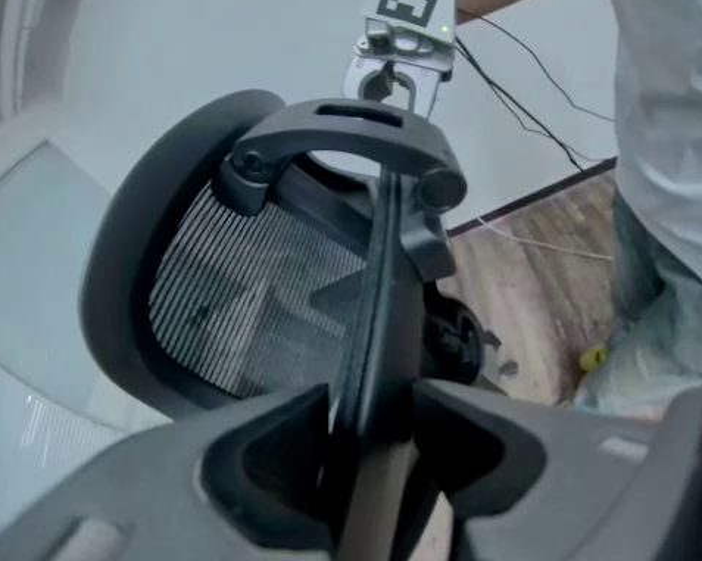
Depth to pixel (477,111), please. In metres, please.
Approximately 0.766 m.

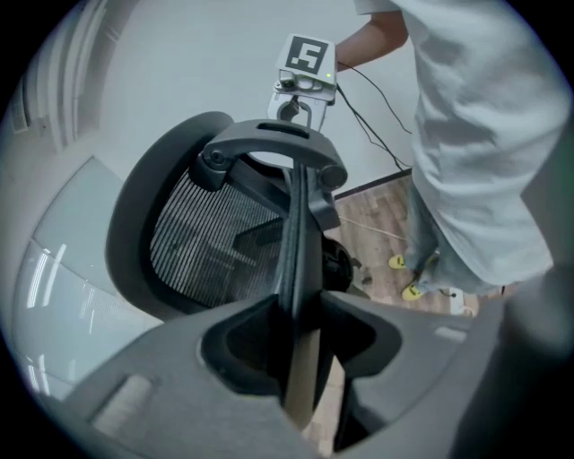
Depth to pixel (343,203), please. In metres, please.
Approximately 1.375 m.

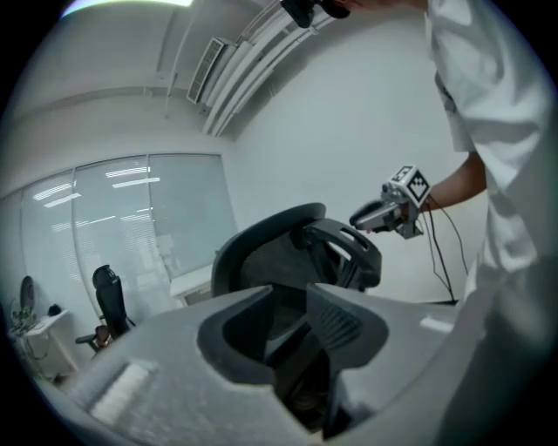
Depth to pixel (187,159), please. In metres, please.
Approximately 1.539 m.

